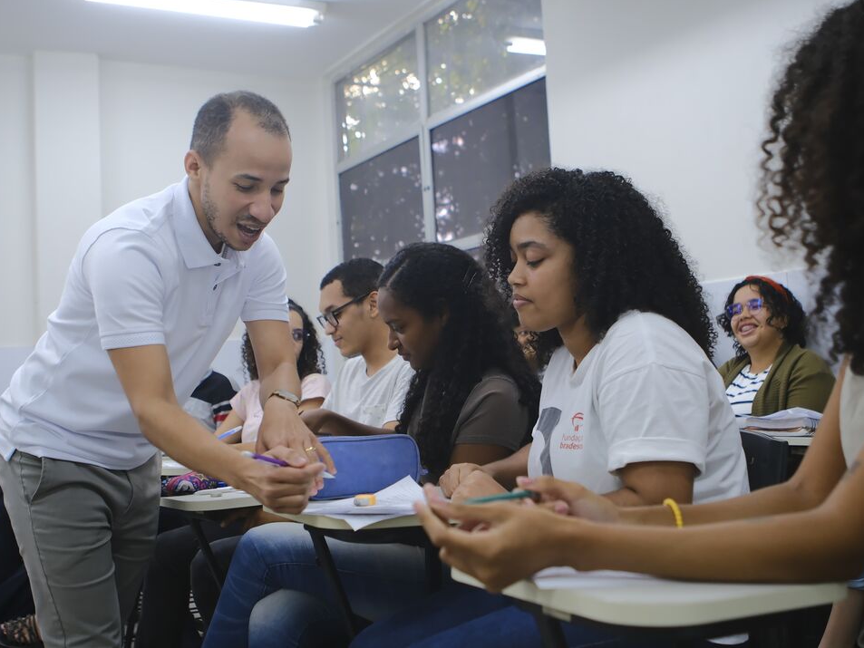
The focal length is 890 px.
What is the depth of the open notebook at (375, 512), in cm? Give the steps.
Endpoints: (303, 514), (418, 483)
Real size ≈ 20.4 cm
Size in the image = sqrt((418 - 303)^2 + (514 - 483)^2) = 119 px
Distance = focal length * real size / size in the image = 890 * 20.4 / 119 = 152.6 cm
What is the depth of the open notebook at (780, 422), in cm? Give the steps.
Endpoints: (737, 419), (822, 417)
Real size ≈ 26.3 cm
Size in the image = sqrt((822 - 737)^2 + (419 - 417)^2) = 85 px
Distance = focal length * real size / size in the image = 890 * 26.3 / 85 = 275.4 cm
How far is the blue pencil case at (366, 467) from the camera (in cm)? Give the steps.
Endpoints: (324, 478), (420, 474)
Real size ≈ 19.1 cm
Size in the image = sqrt((420 - 324)^2 + (478 - 474)^2) = 96 px
Distance = focal length * real size / size in the image = 890 * 19.1 / 96 = 177.1 cm
